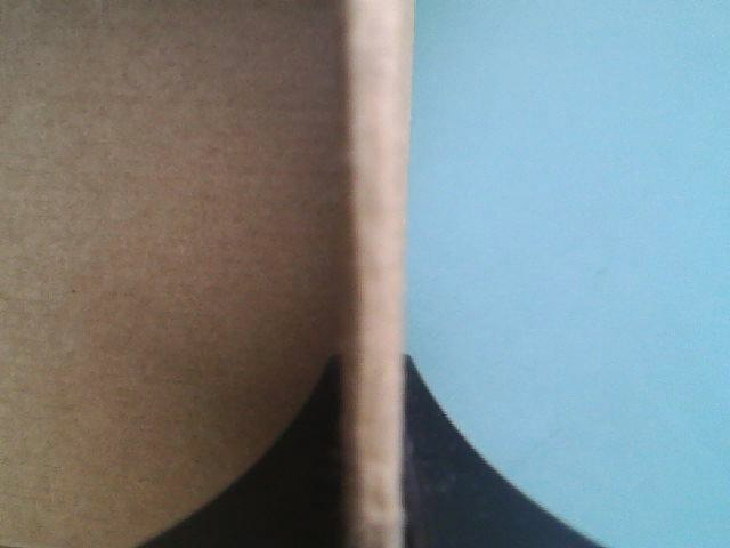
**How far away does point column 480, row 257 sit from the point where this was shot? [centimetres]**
About 31.1 cm.

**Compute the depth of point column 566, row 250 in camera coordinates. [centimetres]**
About 31.3 cm.

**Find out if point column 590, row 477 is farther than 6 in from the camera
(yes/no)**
Yes.

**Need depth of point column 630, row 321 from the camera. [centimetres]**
About 31.2 cm.

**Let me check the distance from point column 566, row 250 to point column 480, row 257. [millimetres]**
About 48 mm.

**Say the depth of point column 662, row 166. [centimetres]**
About 31.7 cm.

